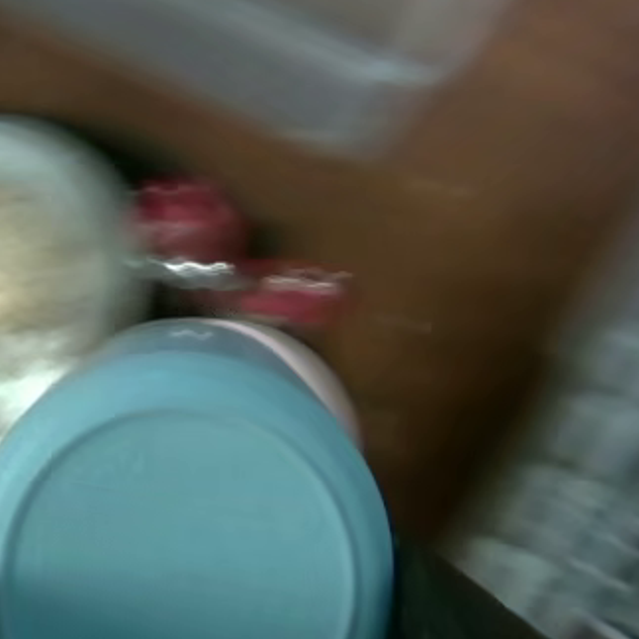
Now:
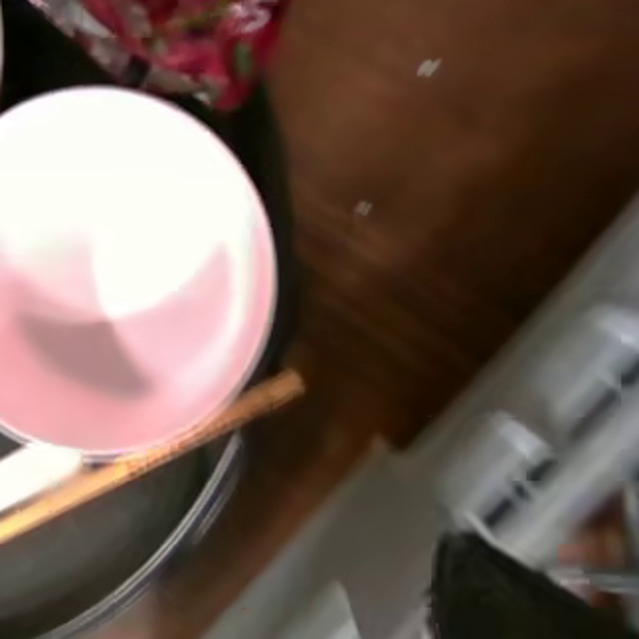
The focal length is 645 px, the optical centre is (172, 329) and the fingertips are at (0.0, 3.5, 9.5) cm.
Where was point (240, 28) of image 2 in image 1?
[321, 292]
